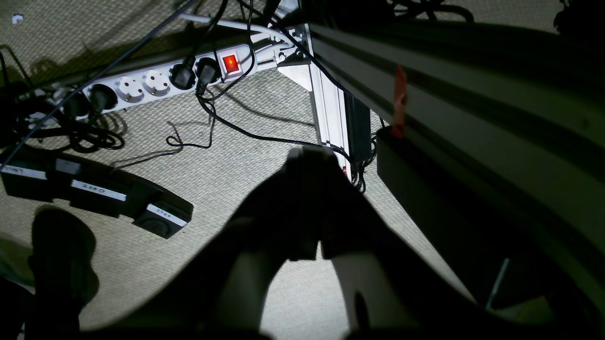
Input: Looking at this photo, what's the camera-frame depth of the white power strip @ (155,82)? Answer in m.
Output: about 0.417 metres
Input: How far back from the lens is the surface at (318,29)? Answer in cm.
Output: about 36.1 centimetres
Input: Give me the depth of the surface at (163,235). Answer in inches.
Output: about 26.0 inches
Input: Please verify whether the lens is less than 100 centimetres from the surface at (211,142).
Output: yes
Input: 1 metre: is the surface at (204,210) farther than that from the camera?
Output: no
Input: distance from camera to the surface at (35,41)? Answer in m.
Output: about 0.413 metres
